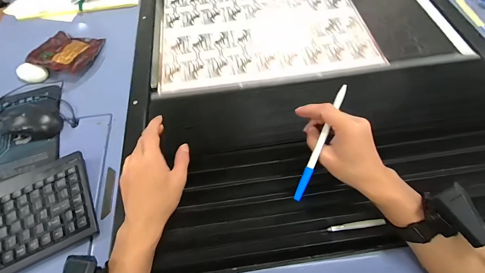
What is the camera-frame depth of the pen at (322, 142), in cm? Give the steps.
Opposite edges: (345, 84), (296, 200)
True size parallel to the image plane ≈ 17.2 cm
Apparent size = √((345 - 296)² + (200 - 84)²) = 126 px
Focal length ≈ 250 px
Distance = focal length · true size / apparent size = 250 · 17.2 / 126 = 34.1 cm
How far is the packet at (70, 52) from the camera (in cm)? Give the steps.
Opposite edges: (25, 61), (105, 39)
True size parallel to the image plane ≈ 20.1 cm
Apparent size = √((105 - 25)² + (61 - 39)²) = 83 px
Distance = focal length · true size / apparent size = 250 · 20.1 / 83 = 60.5 cm
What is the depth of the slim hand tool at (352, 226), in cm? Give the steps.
Opposite edges: (326, 229), (385, 221)
True size parallel to the image plane ≈ 9.1 cm
Apparent size = √((385 - 326)² + (229 - 221)²) = 60 px
Distance = focal length · true size / apparent size = 250 · 9.1 / 60 = 37.9 cm
